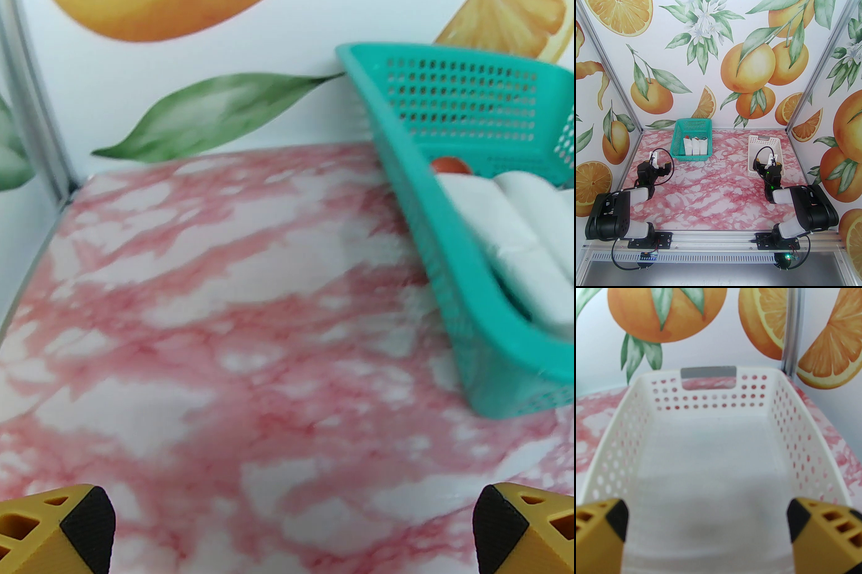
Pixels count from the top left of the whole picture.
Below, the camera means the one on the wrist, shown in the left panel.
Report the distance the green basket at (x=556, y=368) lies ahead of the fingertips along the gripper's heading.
1.4 centimetres
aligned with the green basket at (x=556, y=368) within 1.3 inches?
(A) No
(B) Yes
A
